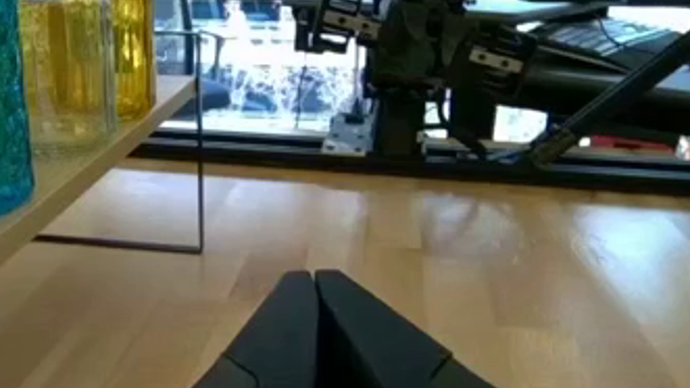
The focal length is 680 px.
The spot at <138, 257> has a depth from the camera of 529 mm.
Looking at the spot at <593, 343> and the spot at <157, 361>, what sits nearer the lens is the spot at <157, 361>.
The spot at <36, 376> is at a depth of 377 mm.
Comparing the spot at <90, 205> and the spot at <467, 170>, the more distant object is the spot at <467, 170>.
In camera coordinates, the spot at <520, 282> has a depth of 534 mm.
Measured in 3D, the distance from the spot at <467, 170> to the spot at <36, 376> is 505 mm.
